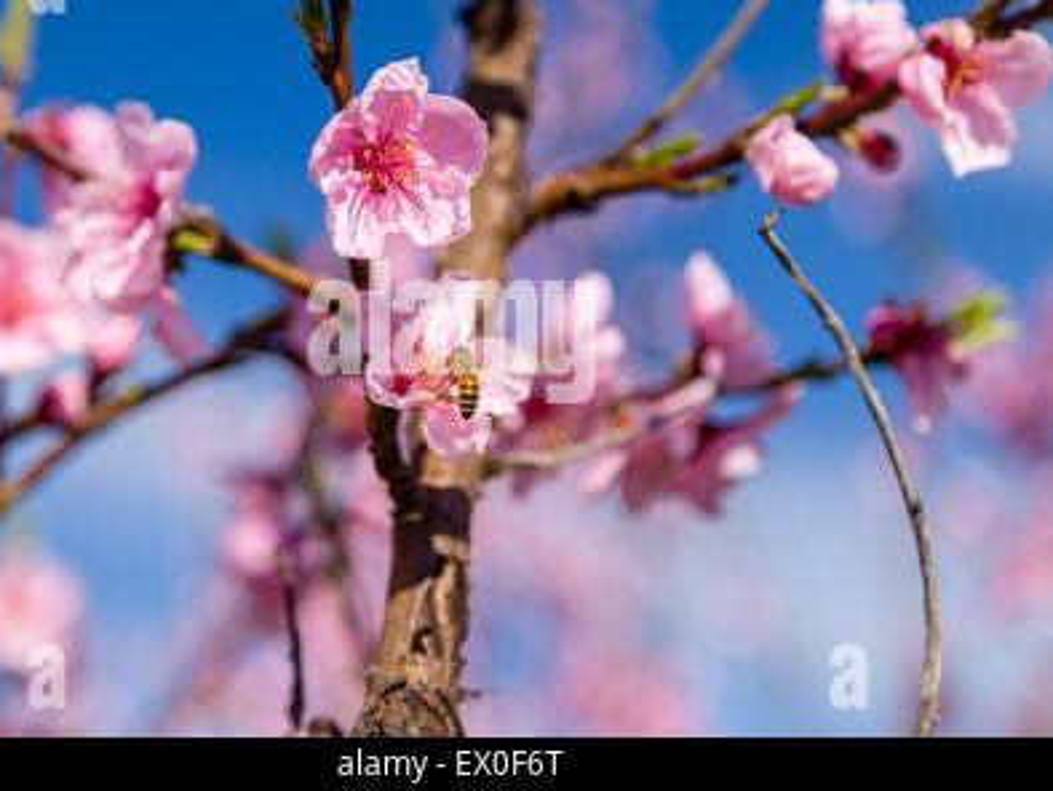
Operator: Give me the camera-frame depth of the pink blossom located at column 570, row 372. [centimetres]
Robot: 34.1 cm.
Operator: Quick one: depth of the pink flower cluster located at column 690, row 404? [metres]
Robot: 0.339 m.
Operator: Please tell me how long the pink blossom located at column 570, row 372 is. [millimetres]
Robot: 51 mm.
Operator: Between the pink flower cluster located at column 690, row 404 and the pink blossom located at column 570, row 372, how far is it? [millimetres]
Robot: 26 mm.
